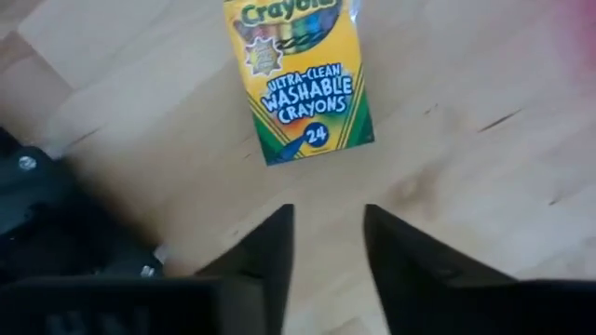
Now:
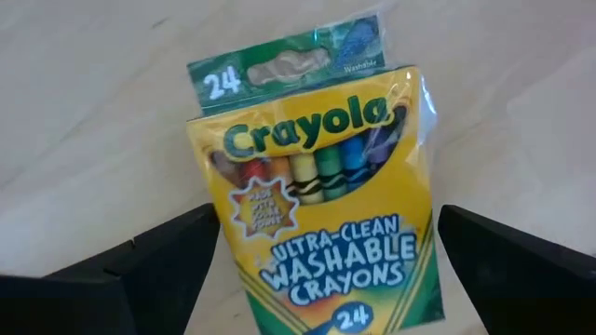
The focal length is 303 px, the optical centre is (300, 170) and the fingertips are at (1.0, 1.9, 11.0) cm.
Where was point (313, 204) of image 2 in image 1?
[290, 54]
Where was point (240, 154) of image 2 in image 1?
[250, 22]
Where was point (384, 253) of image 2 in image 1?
[333, 89]
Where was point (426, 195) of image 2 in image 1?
[357, 51]
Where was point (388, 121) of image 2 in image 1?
[332, 3]
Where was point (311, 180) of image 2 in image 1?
[289, 39]
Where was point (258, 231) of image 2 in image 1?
[260, 71]
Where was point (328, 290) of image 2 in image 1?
[300, 113]
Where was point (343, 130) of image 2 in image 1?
[306, 9]
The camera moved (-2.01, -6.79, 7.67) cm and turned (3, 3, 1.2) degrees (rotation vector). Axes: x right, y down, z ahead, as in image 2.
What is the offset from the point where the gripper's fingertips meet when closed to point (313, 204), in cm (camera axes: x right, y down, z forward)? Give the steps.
Match in image 1: (290, 54)
Lens distortion: small
Corrected for the turn = (290, 54) rotated by (-3, -3, -1.2) degrees = (272, 72)
Disparity in y = 72 − 204 = -132 px
Pixels from centre = 72 − 170 = -98 px
Depth = (focal length × move down − pixels from centre × move ahead) ÷ disparity = (303 × (-6.79) − (-98) × 7.67) ÷ (-132) = (-2057.37 − (-751.66)) ÷ (-132) = -1305.71 ÷ (-132) = 9.9 cm
Right of the camera = (x − centre x) × depth ÷ focal length = (313 − 300) × 9.9 ÷ 303 = 0.4 cm
Down from the camera = (y − centre y) × depth ÷ focal length = (204 − 170) × 9.9 ÷ 303 = 1.1 cm
From the fingertips = (right, down, depth) − fingertips = (0.4, 1.1, 9.9) − (1.0, 1.9, 11.0) = (-0.6, -0.8, -1.1) cm
Would the fingertips close on that exact spot? maybe
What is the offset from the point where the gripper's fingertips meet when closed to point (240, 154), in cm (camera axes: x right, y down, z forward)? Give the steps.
Match in image 1: (250, 22)
Lens distortion: small
Corrected for the turn = (250, 22) rotated by (-3, -3, -1.2) degrees = (232, 41)
Disparity in y = 41 − 154 = -113 px
Pixels from centre = 41 − 170 = -129 px
Depth = (focal length × move down − pixels from centre × move ahead) ÷ disparity = (303 × (-6.79) − (-129) × 7.67) ÷ (-113) = (-2057.37 − (-989.43)) ÷ (-113) = -1067.94 ÷ (-113) = 9.5 cm
Right of the camera = (x − centre x) × depth ÷ focal length = (240 − 300) × 9.5 ÷ 303 = -1.9 cm
Down from the camera = (y − centre y) × depth ÷ focal length = (154 − 170) × 9.5 ÷ 303 = -0.5 cm
From the fingertips = (right, down, depth) − fingertips = (-1.9, -0.5, 9.5) − (1.0, 1.9, 11.0) = (-2.9, -2.4, -1.5) cm
Would the fingertips close on that exact spot? no
